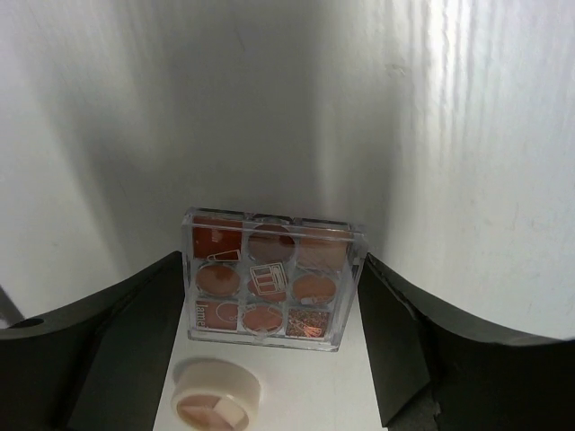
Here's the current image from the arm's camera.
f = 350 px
> Nearer to camera: the point at (x=534, y=74), or the point at (x=52, y=233)?
A. the point at (x=52, y=233)
B. the point at (x=534, y=74)
B
> What's the camera's distance to the small square pink palette near (x=271, y=279)?
A. 0.30m
B. 0.14m
C. 0.07m
B
> Let me know the depth of the point at (x=46, y=361).
A. 0.12m
B. 0.06m
B
> Would you say the point at (x=446, y=327) sits under 0.05m away from the camera?
A. No
B. Yes
A
> distance from camera to the point at (x=245, y=104)?
A. 0.23m
B. 0.89m
C. 0.46m
D. 0.12m
D
> What's the range from the camera to the point at (x=74, y=188)?
A. 0.05m
B. 0.07m
C. 0.15m
D. 0.10m
C
> Tell me how far into the scene the point at (x=411, y=305) sits, measured from the camera.
A. 0.46m
B. 0.27m
C. 0.09m
D. 0.15m
C
